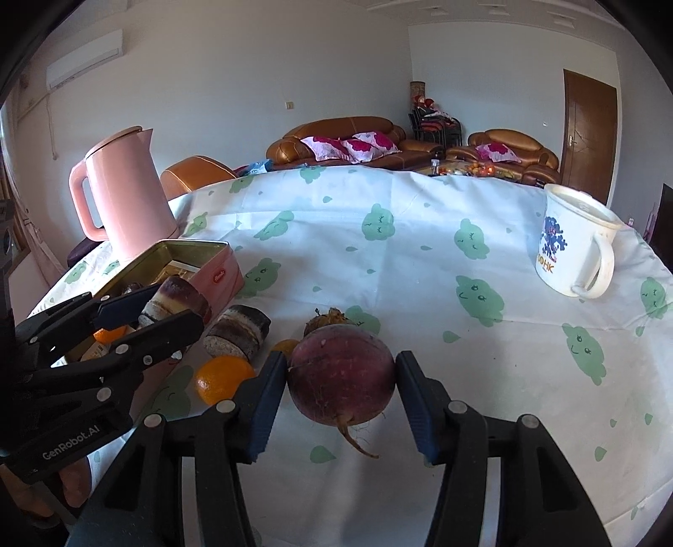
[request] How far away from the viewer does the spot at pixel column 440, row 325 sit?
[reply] about 0.189 meters
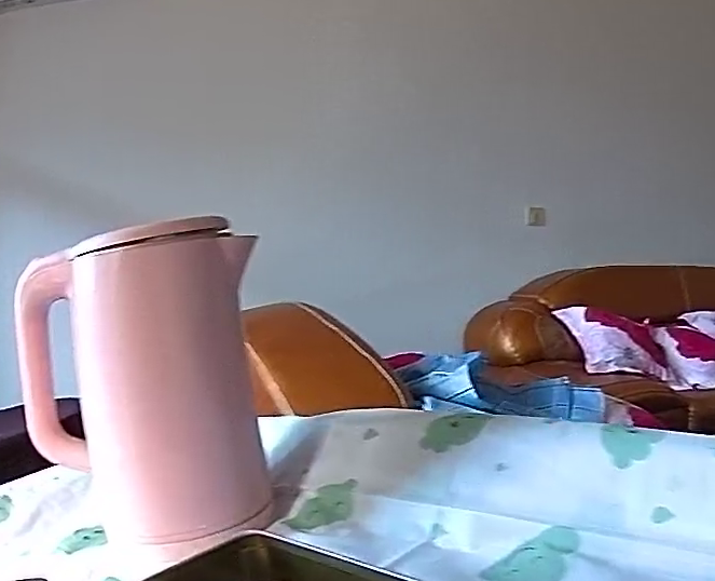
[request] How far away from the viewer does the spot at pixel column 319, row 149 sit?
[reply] about 2.714 meters
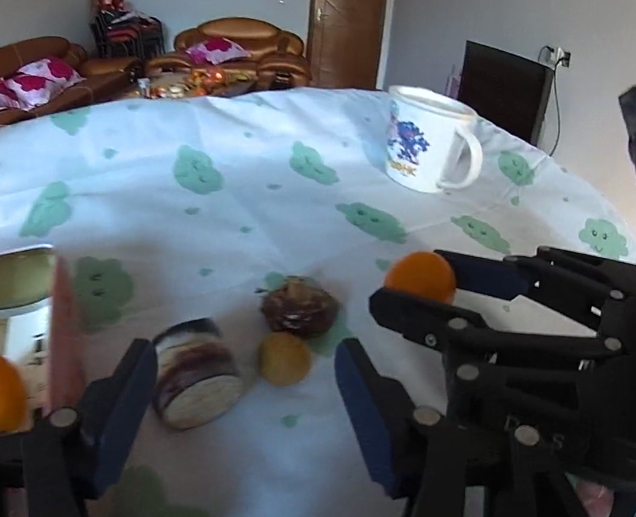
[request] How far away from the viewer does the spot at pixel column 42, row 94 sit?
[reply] about 1.729 meters
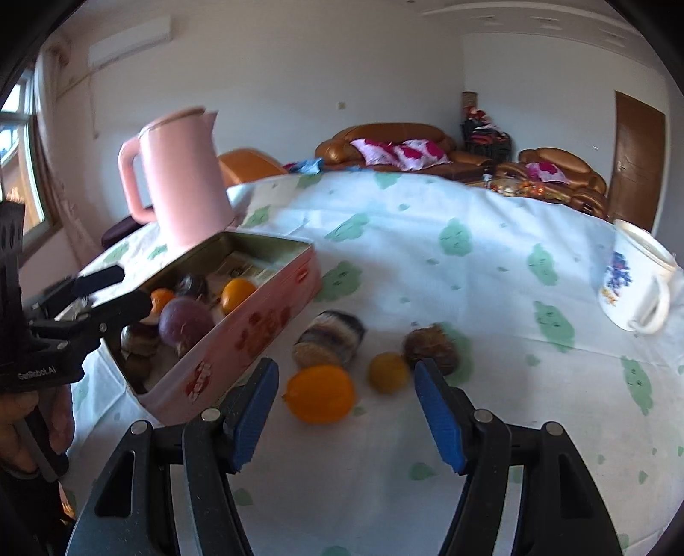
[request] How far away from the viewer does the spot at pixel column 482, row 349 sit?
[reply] about 0.179 meters
